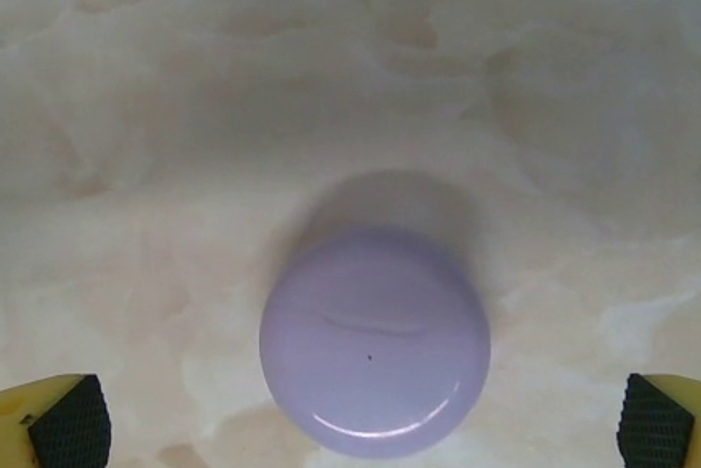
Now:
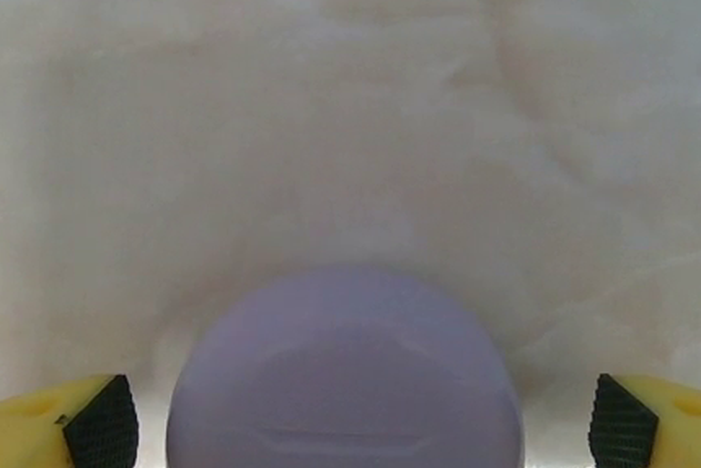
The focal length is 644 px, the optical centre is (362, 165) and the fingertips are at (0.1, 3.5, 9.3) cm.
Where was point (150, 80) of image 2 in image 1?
[268, 101]
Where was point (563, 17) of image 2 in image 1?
[539, 80]
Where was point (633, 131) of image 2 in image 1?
[581, 157]
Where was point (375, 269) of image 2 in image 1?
[402, 233]
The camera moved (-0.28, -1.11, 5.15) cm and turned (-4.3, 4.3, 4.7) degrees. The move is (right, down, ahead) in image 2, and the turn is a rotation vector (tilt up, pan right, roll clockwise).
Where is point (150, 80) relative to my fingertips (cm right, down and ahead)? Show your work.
Same point in image 1: (268, 101)
Lens distortion: small
Without the rotation = (268, 101) rotated by (4.3, -4.3, -4.7) degrees = (210, 61)
Parallax in x = 210 - 150 = 60 px
Pixels from centre = 210 - 362 = -152 px
Depth = (focal length · move right - pixels from centre · move ahead) / parallax = (644 · (-0.28) - (-152) · 5.15) / 60 = (-180.32 - (-782.8)) / 60 = 602.48 / 60 = 10.0 cm
Right of the camera = (x - centre x) · depth / focal length = (150 - 362) · 10.0 / 644 = -3.3 cm
Down from the camera = (y - centre y) · depth / focal length = (80 - 165) · 10.0 / 644 = -1.3 cm
Offset = (right, down, depth) - fingertips = (-3.3, -1.3, 10.0) - (0.1, 3.5, 9.3) = (-3.4, -4.8, 0.7) cm
Between the fingers? no
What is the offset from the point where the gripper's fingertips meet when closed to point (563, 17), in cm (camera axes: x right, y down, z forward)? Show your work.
Same point in image 1: (539, 80)
Lens distortion: small
Without the rotation = (539, 80) rotated by (4.3, -4.3, -4.7) degrees = (481, 20)
Parallax in x = 481 - 563 = -82 px
Pixels from centre = 481 - 362 = 119 px
Depth = (focal length · move right - pixels from centre · move ahead) / parallax = (644 · (-0.28) - 119 · 5.15) / (-82) = (-180.32 - 612.85) / (-82) = -793.17 / (-82) = 9.7 cm
Right of the camera = (x - centre x) · depth / focal length = (563 - 362) · 9.7 / 644 = 3.0 cm
Down from the camera = (y - centre y) · depth / focal length = (17 - 165) · 9.7 / 644 = -2.2 cm
Offset = (right, down, depth) - fingertips = (3.0, -2.2, 9.7) - (0.1, 3.5, 9.3) = (2.9, -5.7, 0.4) cm
Between the fingers? no
